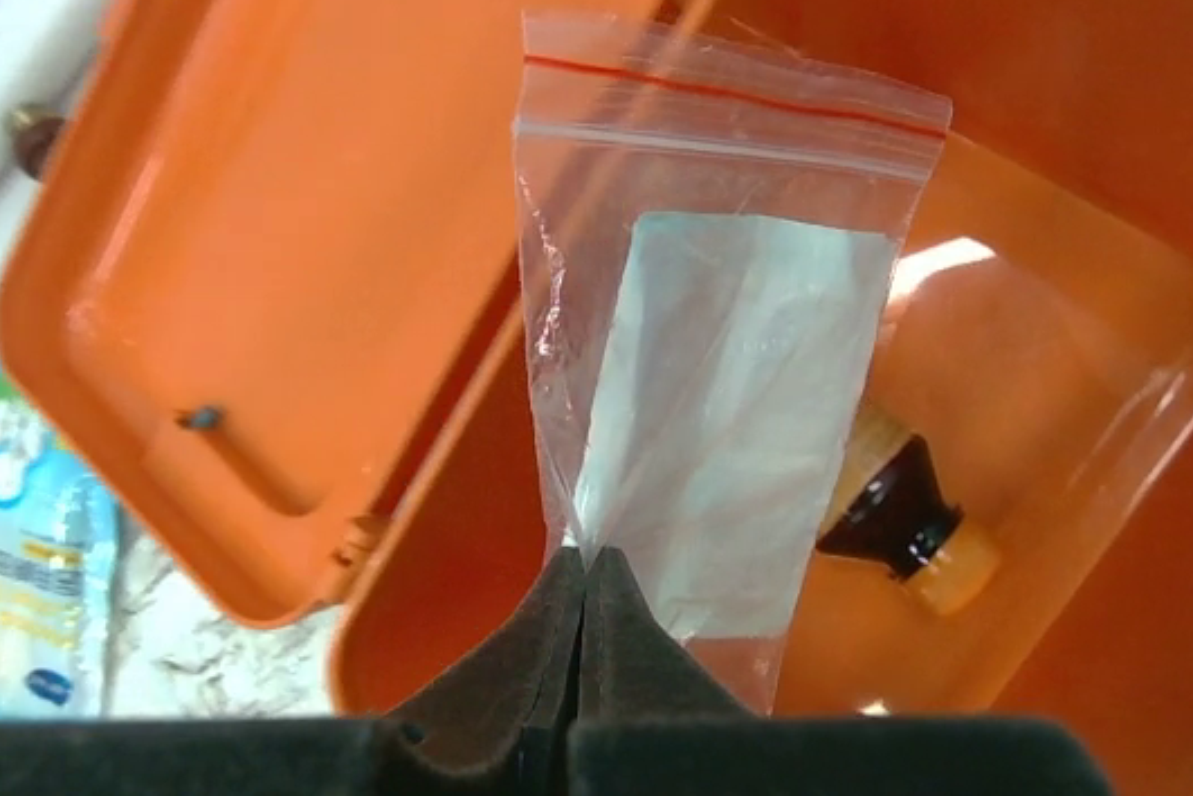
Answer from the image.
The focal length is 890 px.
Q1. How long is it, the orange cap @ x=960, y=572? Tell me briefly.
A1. I'd say 2.5 cm.

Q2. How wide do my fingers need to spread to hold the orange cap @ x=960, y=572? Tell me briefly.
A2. Just about 1.6 cm.

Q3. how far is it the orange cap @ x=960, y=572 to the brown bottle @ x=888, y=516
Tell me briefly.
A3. My estimate is 2.5 cm.

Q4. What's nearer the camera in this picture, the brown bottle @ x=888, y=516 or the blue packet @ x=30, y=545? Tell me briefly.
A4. The brown bottle is closer to the camera.

